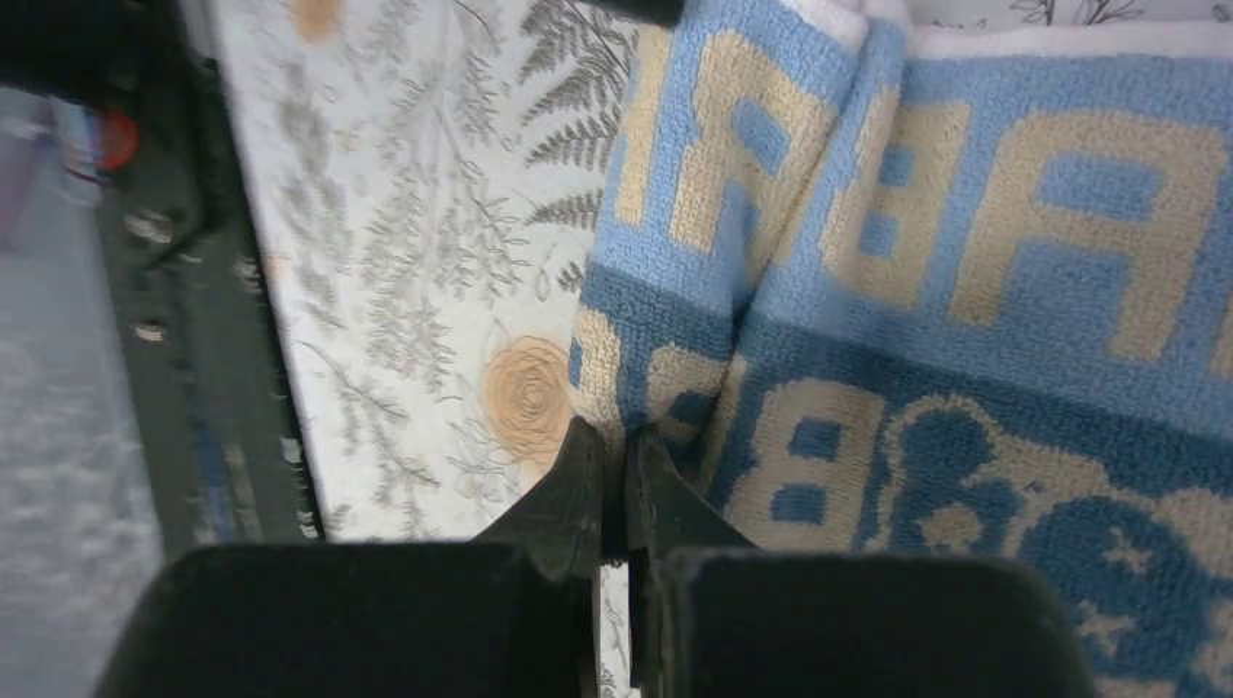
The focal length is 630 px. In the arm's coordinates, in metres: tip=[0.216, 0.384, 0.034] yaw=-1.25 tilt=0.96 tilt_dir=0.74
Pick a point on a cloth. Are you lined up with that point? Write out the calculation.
Cloth: at (905, 313)
Going straight down, the gripper lands at: (676, 415)
Gap right in the image ≈ 0.060 m
Gap up in the image ≈ 0.028 m
Image right, in the arm's axes = (cos(yaw), sin(yaw)) = (cos(-1.25), sin(-1.25)) = (0.315, -0.949)
Image up, in the arm's axes = (-sin(yaw), cos(yaw)) = (0.949, 0.315)
Move = gap right × image right + gap up × image up = 0.060 × (0.315, -0.949) + 0.028 × (0.949, 0.315) = (0.045, -0.048) m
Goal = tip + move = (0.216, 0.384) + (0.045, -0.048) = (0.261, 0.336) m
Distance to move = √(0.045² + (-0.048)²) = 0.066 m
Lined up (within 0.02 m)? 0.066 ≥ 0.02, so no
